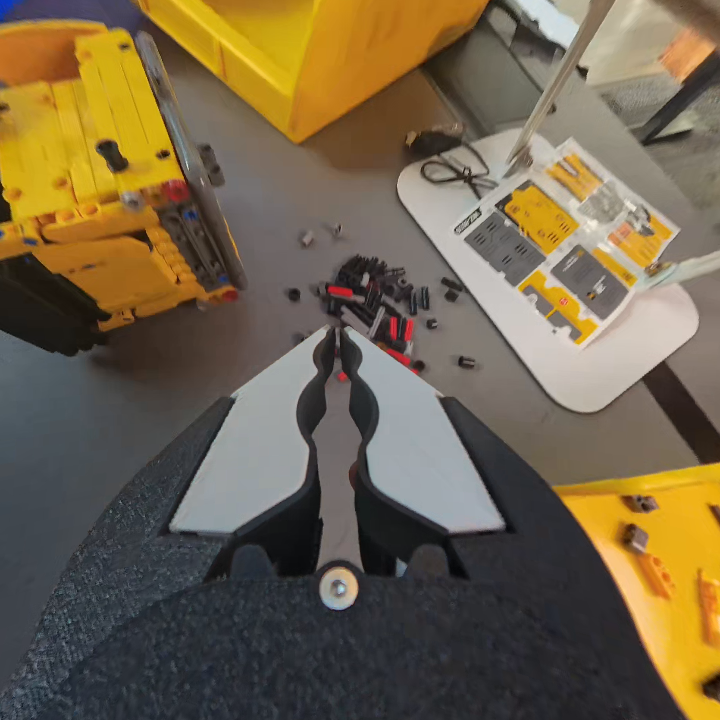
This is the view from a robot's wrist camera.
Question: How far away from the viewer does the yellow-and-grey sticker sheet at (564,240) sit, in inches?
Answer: About 10.7 in.

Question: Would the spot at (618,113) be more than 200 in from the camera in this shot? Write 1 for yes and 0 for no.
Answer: 0

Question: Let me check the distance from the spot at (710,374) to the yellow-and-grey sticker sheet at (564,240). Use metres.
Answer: About 0.147 m.

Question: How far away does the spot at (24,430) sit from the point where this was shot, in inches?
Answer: About 6.5 in.

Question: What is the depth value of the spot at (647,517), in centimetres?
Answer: About 21.9 cm.

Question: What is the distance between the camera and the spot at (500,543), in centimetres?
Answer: About 6.3 cm.

